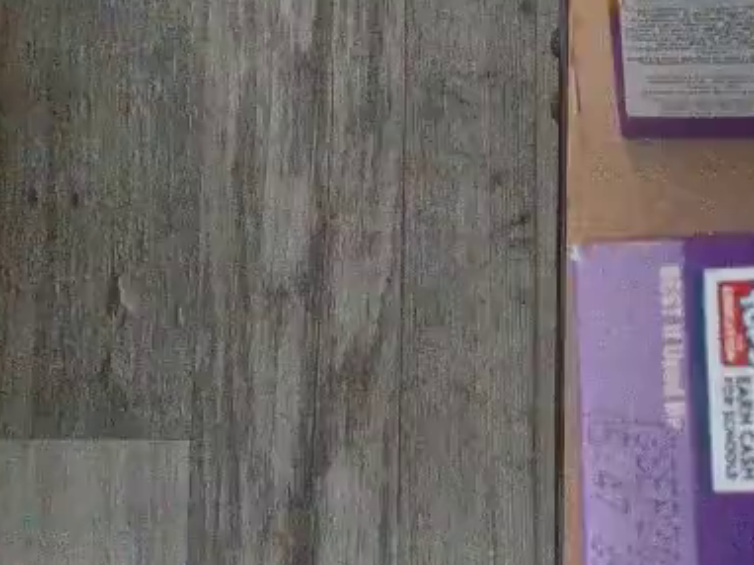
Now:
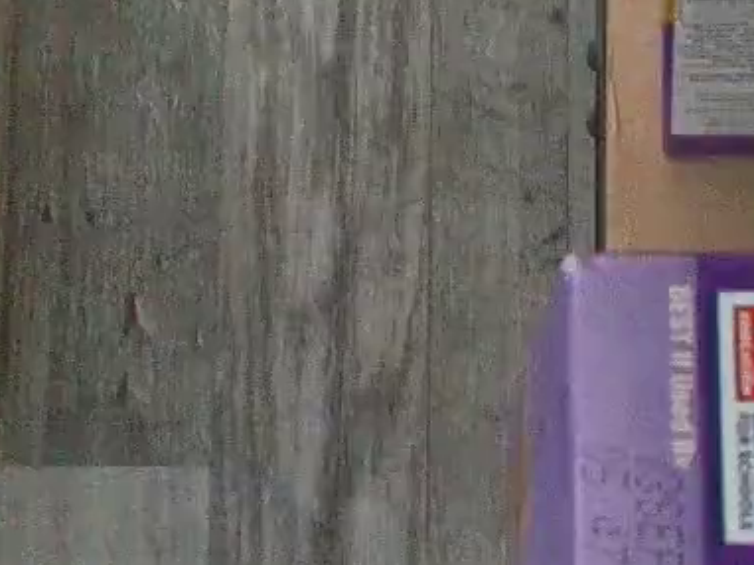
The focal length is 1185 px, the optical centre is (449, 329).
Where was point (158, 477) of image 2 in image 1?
[140, 449]
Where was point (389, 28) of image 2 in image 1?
[365, 19]
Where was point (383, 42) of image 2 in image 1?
[359, 32]
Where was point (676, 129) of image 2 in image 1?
[630, 112]
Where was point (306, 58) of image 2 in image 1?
[285, 47]
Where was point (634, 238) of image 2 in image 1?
[596, 218]
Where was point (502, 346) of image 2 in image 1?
[472, 324]
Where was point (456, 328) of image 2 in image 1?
[428, 307]
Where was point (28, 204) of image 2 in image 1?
[15, 187]
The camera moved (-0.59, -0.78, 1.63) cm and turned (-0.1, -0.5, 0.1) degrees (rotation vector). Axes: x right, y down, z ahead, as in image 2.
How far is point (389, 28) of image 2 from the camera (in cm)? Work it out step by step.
In image 1: (365, 19)
Lens distortion: small
Without the rotation = (365, 19) rotated by (0.1, 0.5, -0.1) degrees = (375, 17)
Disparity in x = 375 - 389 = -14 px
Pixels from centre = 375 - 449 = -74 px
Depth = (focal length × move right - pixels from centre × move ahead) / disparity = (1185 × (-0.59) - (-74) × 1.63) / (-14) = (-699.15 - (-120.62)) / (-14) = -578.53 / (-14) = 41.3 cm
